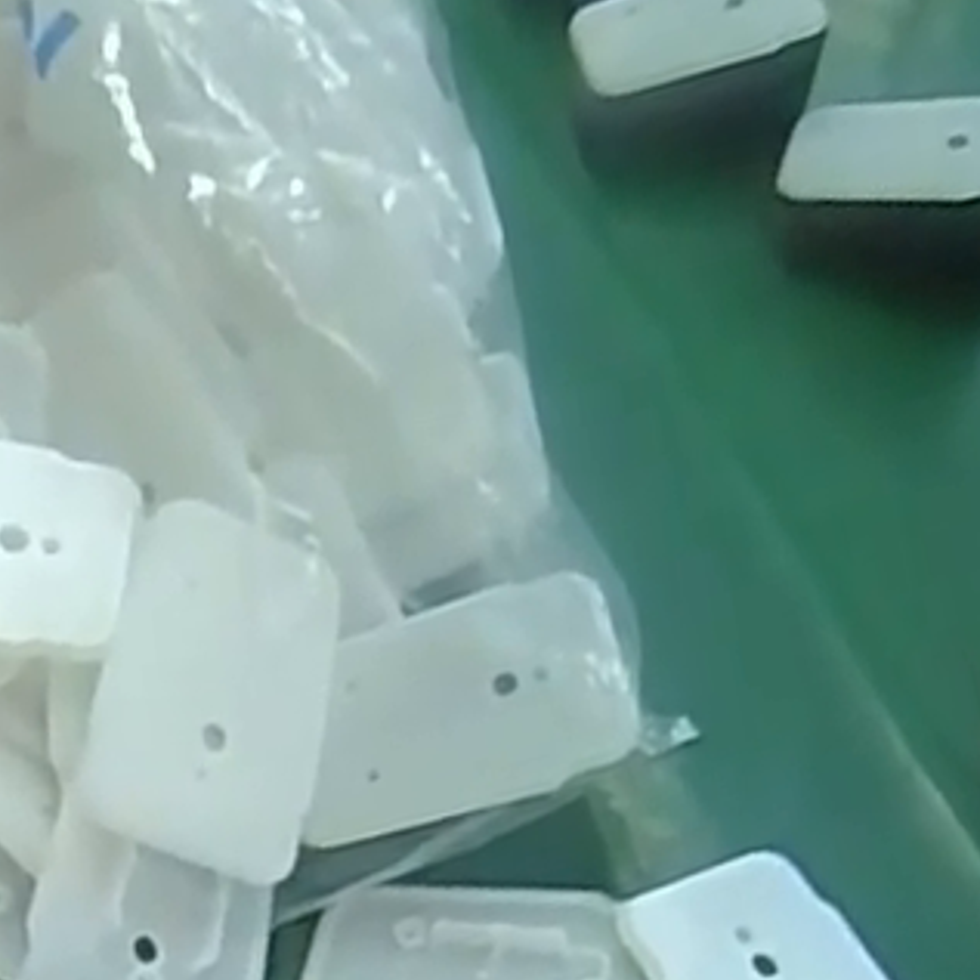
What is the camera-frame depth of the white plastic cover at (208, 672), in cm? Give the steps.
Edges: (259, 528), (166, 857)
Real span across the line of sight ≈ 6.3 cm
Span in the image = √((259 - 166)² + (857 - 528)²) = 342 px
Focal length ≈ 1930 px
Depth = focal length · real span / span in the image = 1930 · 6.3 / 342 = 35.6 cm
